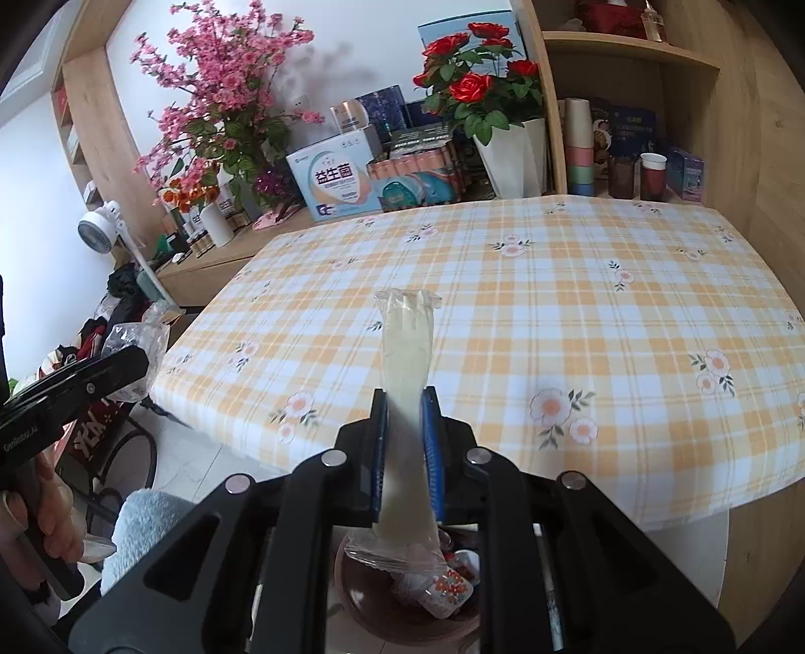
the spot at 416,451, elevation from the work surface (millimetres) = 141
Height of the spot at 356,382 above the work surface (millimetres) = 0
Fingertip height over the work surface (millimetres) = 141
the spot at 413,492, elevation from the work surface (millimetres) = 136
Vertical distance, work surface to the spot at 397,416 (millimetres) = 149
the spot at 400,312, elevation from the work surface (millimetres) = 161
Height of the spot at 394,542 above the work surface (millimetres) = 130
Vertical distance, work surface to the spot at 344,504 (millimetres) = 181
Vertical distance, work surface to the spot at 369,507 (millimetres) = 180
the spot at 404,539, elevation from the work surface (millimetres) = 130
